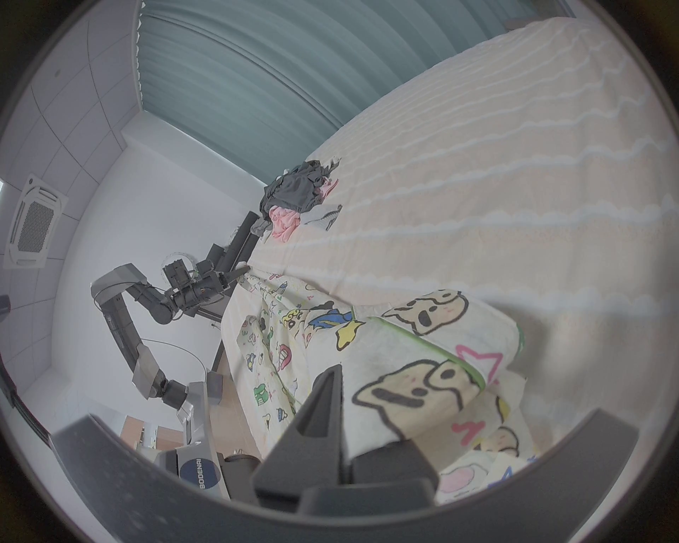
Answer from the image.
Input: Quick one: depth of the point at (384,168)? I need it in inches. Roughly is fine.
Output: About 14in from the camera.
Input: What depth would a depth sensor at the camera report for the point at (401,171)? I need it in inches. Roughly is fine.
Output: Roughly 12in.
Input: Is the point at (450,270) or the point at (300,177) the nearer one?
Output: The point at (450,270), I think.
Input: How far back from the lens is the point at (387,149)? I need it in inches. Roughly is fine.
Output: About 15in.
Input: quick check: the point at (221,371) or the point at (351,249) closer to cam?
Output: The point at (351,249) is closest.
